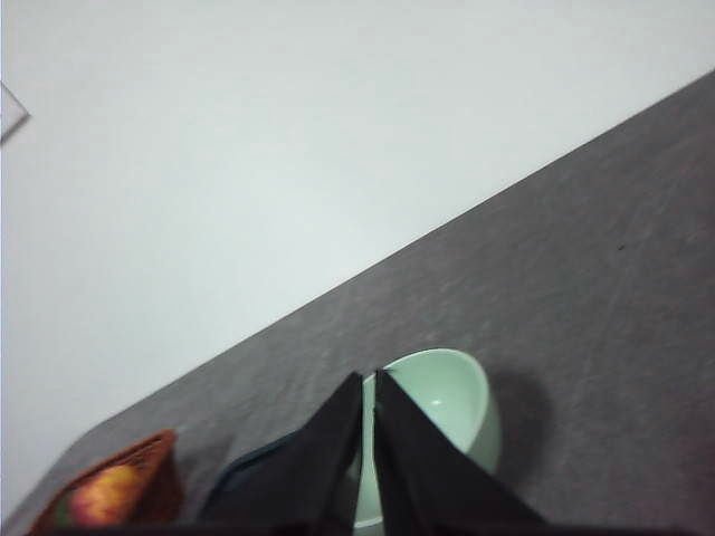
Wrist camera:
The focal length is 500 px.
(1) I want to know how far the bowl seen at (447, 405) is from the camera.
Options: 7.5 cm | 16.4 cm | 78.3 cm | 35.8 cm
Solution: 35.8 cm
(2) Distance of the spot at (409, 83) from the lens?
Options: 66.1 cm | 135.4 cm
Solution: 66.1 cm
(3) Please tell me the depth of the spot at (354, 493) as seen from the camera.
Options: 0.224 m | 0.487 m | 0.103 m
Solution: 0.103 m
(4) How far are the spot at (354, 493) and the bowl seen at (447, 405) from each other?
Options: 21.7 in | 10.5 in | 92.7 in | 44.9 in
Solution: 10.5 in
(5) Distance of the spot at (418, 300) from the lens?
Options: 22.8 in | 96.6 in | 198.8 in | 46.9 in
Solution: 22.8 in
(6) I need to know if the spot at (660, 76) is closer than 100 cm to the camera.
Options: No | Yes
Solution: Yes
